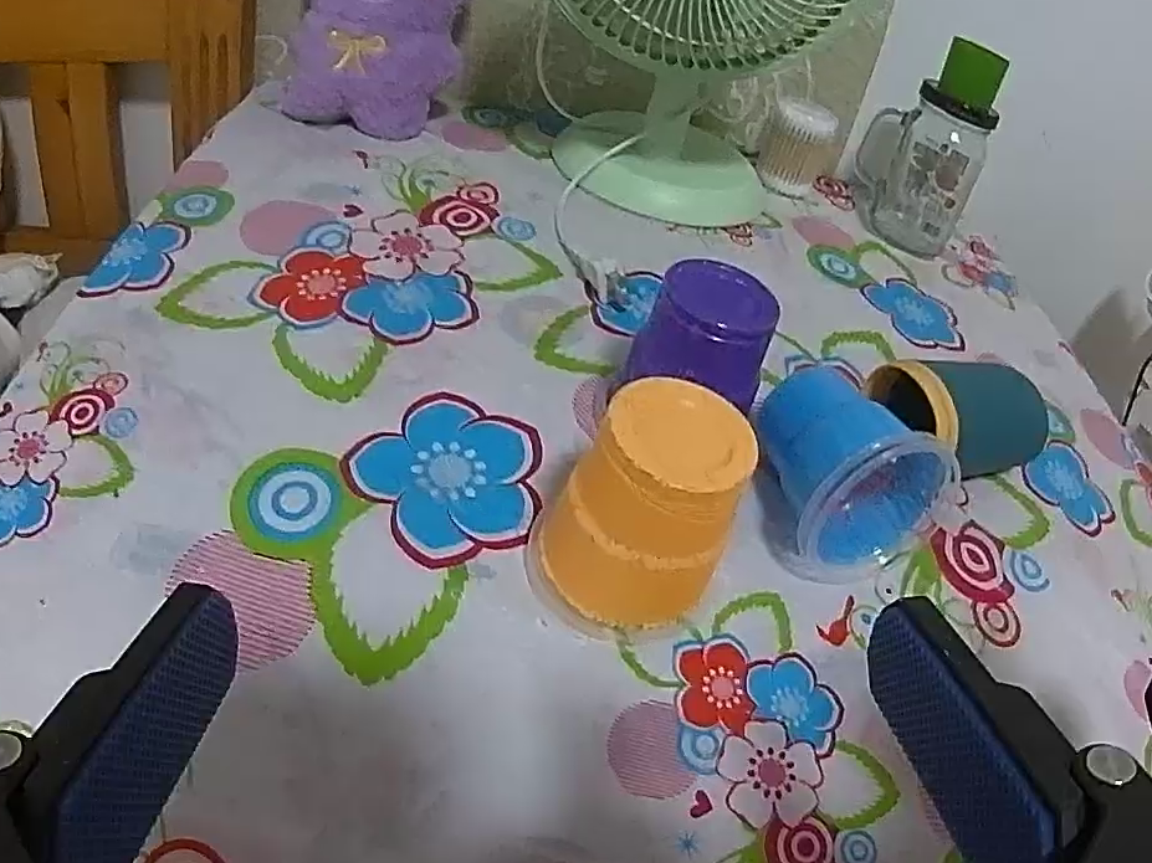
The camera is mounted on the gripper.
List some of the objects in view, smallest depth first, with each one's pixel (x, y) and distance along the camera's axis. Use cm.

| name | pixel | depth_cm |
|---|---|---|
| orange plastic cup | [638, 533] | 24.3 |
| blue plastic cup | [845, 483] | 28.8 |
| purple plastic cup | [711, 324] | 30.7 |
| dark green cup | [992, 416] | 34.9 |
| glass mason jar mug | [915, 190] | 57.0 |
| cotton swab container | [798, 137] | 60.3 |

